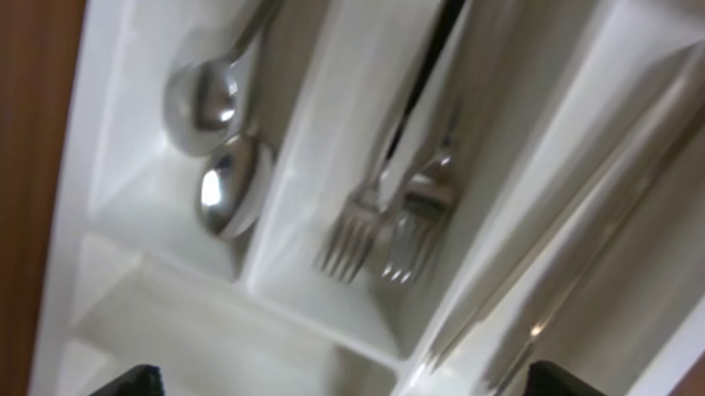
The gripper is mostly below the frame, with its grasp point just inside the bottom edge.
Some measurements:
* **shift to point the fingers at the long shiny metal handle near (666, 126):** 157 millimetres to the right, then 12 millimetres up
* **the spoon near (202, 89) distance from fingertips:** 228 millimetres
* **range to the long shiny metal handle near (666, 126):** 232 millimetres
